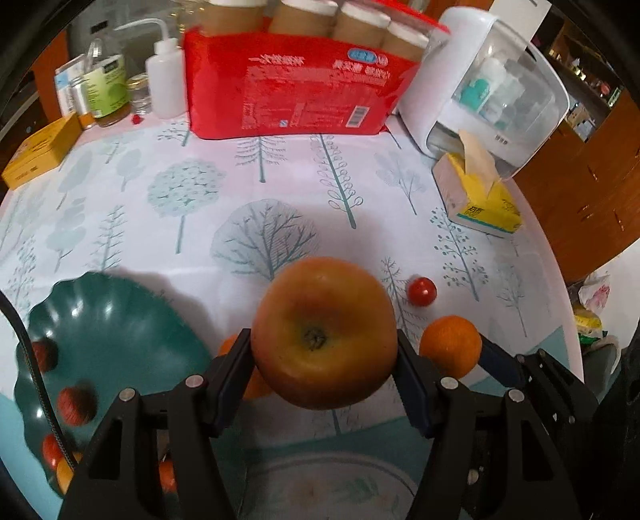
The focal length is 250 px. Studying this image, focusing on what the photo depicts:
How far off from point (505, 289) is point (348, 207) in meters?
0.24

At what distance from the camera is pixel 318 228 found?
0.765ft

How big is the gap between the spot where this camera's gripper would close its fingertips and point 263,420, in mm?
86

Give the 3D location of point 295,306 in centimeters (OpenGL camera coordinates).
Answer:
(-0.9, -1.3, -9.1)

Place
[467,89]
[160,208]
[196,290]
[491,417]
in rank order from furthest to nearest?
[467,89], [160,208], [196,290], [491,417]

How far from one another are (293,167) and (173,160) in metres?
0.14

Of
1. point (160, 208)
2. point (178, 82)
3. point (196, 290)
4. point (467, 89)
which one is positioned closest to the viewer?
point (196, 290)

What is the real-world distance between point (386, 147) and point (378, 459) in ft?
1.27

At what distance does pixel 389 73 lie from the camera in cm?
21.4

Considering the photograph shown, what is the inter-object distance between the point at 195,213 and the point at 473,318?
0.31 m

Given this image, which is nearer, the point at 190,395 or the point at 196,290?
the point at 190,395

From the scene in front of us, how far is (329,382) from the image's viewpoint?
0.08 m

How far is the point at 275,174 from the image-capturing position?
0.826ft

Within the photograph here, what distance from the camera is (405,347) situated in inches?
3.85

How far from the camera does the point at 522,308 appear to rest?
0.26 m

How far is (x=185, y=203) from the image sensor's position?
211mm

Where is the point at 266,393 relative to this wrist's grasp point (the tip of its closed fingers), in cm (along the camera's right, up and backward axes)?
(-3.3, -4.2, -0.9)

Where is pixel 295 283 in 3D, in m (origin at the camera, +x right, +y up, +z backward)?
(-0.009, -0.004, -0.093)

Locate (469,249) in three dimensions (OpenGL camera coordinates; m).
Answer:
(0.197, 0.029, -0.277)

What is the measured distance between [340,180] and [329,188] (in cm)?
2.2

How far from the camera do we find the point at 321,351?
89 millimetres

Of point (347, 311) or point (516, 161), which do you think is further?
point (516, 161)

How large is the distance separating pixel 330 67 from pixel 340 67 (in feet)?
0.04

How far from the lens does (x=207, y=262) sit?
0.633 ft

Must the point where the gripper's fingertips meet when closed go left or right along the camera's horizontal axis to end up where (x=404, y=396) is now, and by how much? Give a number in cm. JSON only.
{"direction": "right", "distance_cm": 3.5}

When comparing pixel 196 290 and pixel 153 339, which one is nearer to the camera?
pixel 153 339

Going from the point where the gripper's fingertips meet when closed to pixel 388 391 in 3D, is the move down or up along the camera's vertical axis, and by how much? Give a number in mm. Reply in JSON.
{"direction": "down", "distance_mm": 64}
